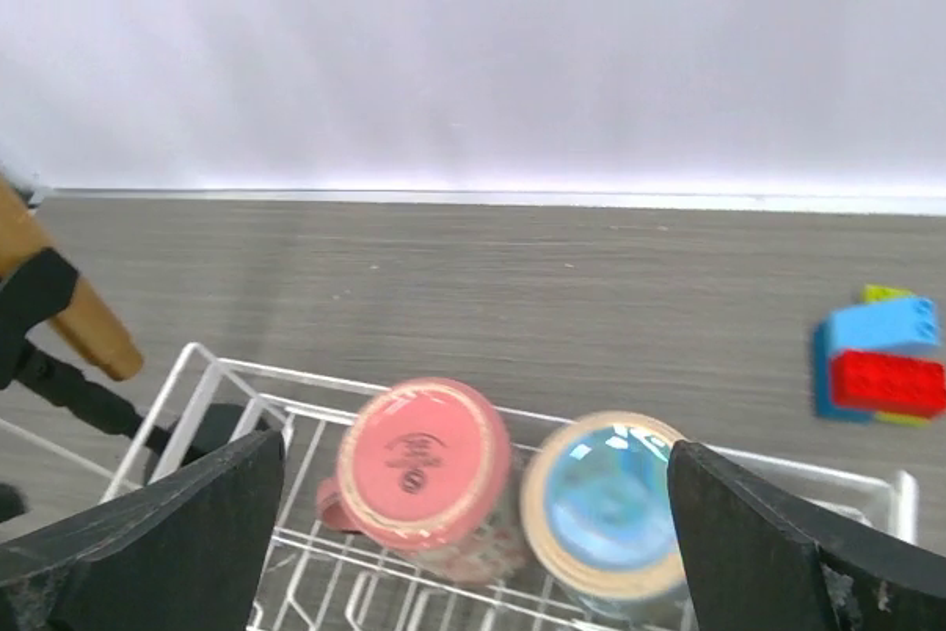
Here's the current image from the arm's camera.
What's the straight-line gap from fingertip to the blue mug @ (601, 496)? A rough figure will do. Don't use digits. Six inches.
What's the straight-line gap from fingertip to the blue-and-red block @ (882, 344)? A rough figure will do. Don't use digits. Fourteen inches.
What's the straight-line gap from fingertip to the pink mug @ (419, 454)? A rough figure will do. Don't use digits. Seven inches.
